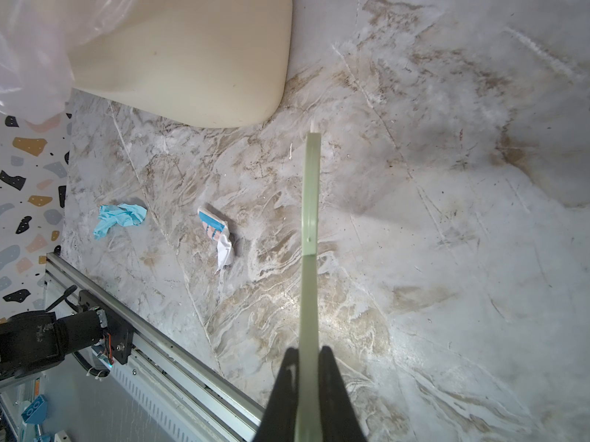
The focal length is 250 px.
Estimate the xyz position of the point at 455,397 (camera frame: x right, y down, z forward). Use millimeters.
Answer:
(144, 148, 215)

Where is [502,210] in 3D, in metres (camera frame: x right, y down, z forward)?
(0.173, -0.008, 0.197)

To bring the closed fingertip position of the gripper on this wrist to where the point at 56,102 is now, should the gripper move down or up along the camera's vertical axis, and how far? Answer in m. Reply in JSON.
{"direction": "up", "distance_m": 0.119}

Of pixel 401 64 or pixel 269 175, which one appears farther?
pixel 269 175

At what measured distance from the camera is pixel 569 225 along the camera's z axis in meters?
0.177

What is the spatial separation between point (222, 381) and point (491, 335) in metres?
0.339

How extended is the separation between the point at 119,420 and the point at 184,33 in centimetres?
63.7

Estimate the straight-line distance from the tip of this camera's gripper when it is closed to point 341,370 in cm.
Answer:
20.9

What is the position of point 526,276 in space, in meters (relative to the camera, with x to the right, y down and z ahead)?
(0.186, 0.042, 0.190)

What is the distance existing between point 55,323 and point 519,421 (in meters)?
0.659

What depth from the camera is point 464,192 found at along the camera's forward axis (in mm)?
211

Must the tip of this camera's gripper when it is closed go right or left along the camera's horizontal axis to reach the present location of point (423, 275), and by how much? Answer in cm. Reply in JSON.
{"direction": "right", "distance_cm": 11.7}

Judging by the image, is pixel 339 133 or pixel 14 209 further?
pixel 14 209

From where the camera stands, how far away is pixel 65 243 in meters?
0.635

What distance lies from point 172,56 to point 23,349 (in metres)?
0.484

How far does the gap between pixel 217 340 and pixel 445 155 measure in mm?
362

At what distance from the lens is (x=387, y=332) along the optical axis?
0.245 m

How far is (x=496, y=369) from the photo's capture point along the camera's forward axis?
200mm

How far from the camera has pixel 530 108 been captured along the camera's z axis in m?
0.188

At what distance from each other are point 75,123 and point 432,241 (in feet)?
2.519

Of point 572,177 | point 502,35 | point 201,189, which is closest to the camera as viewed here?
point 572,177

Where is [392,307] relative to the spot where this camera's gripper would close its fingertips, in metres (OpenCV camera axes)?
(0.094, 0.030, 0.148)

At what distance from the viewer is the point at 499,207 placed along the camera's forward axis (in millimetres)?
198

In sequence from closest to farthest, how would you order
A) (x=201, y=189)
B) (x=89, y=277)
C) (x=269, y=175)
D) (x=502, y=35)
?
(x=502, y=35), (x=269, y=175), (x=201, y=189), (x=89, y=277)

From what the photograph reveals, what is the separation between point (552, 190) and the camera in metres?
0.182

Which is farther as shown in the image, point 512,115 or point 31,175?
point 31,175

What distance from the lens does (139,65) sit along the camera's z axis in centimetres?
18.7
